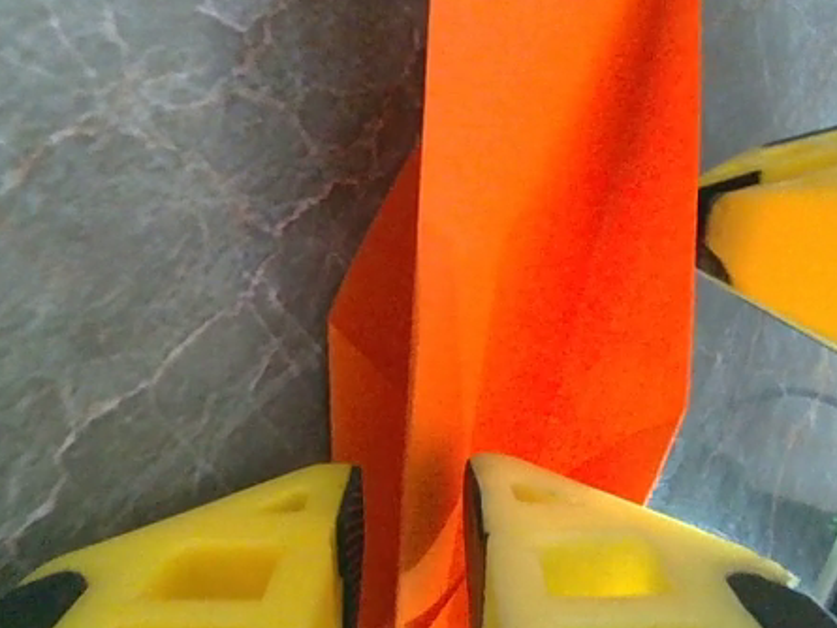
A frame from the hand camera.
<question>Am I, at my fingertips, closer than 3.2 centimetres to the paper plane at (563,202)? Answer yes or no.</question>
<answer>no</answer>
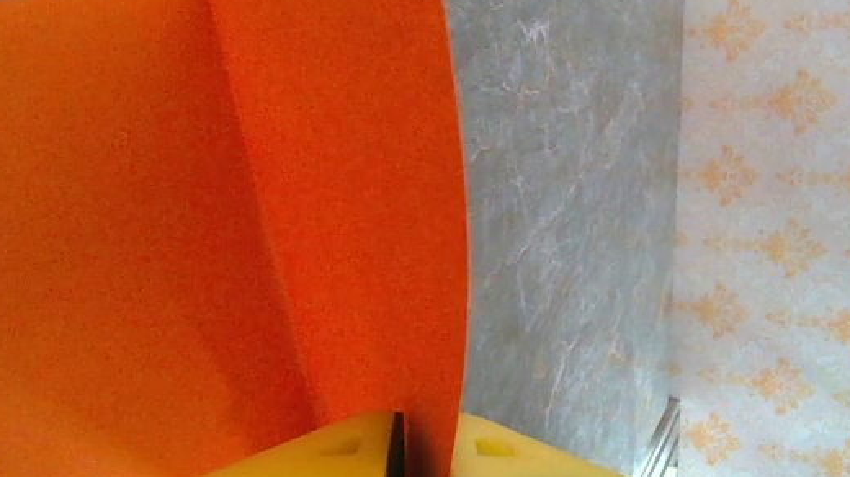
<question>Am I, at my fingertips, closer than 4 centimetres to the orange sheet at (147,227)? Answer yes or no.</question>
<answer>no</answer>
